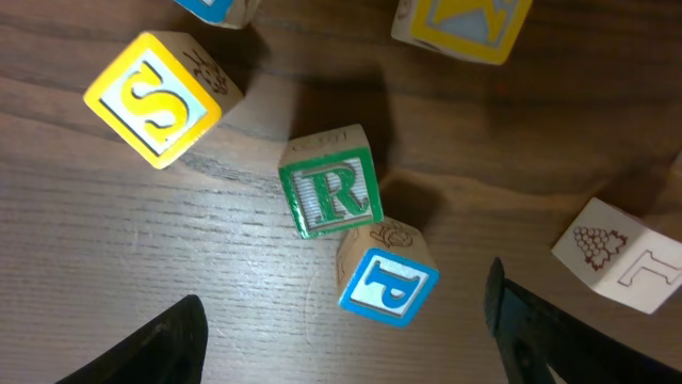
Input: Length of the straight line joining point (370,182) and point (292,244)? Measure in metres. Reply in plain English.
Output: Going straight from point (370,182) to point (292,244) covers 0.06 metres.
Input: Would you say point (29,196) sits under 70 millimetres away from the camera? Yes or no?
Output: No
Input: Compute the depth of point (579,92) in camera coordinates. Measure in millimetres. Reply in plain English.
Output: The camera is separated from point (579,92) by 133 millimetres.
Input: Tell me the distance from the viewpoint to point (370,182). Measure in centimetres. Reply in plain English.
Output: From the lens, point (370,182) is about 11 centimetres away.
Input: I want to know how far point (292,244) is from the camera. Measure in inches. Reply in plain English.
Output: Point (292,244) is at a depth of 6 inches.
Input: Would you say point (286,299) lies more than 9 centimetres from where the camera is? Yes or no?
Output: Yes
